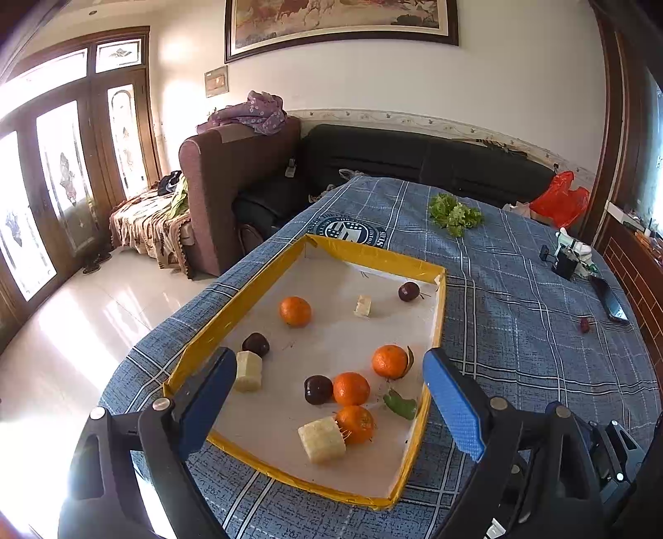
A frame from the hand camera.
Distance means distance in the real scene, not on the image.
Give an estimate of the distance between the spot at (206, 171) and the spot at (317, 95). 1.09 m
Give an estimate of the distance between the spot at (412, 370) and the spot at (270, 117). 1.47 m
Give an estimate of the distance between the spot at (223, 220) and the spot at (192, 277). 0.53 m
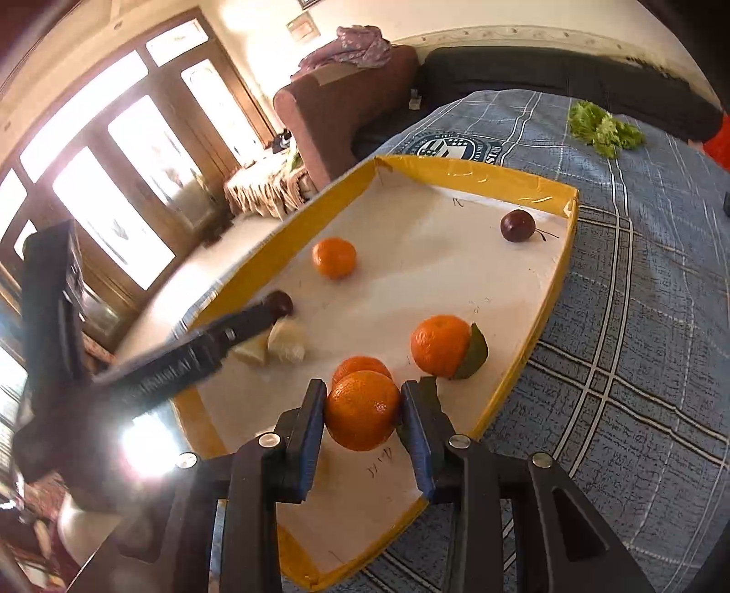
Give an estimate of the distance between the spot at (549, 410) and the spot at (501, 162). 0.28 m
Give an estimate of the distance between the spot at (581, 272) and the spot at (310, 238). 0.25 m
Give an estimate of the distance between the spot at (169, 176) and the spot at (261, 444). 3.15 m
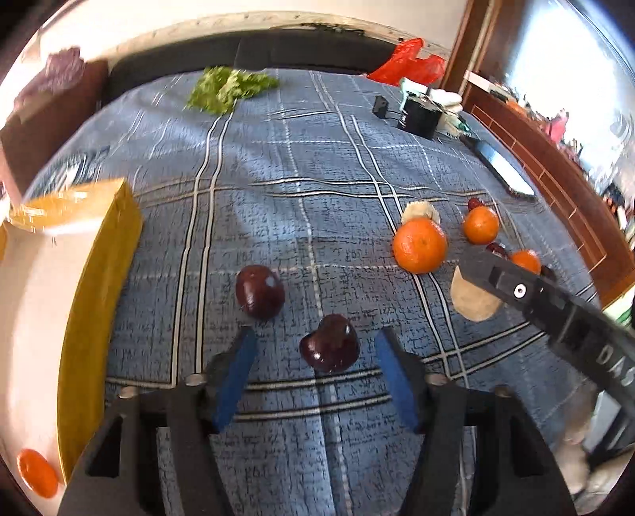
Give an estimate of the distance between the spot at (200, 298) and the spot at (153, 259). 0.05 m
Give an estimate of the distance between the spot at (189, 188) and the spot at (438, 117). 0.32 m
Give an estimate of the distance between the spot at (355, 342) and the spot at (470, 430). 0.10 m
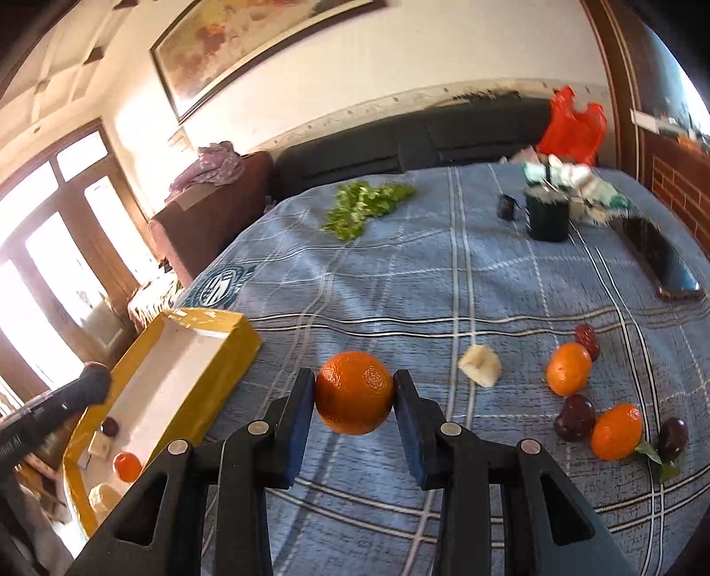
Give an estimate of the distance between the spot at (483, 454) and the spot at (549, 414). 0.12 m
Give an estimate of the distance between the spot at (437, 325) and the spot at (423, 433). 0.16 m
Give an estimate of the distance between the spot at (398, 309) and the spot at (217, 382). 0.18 m
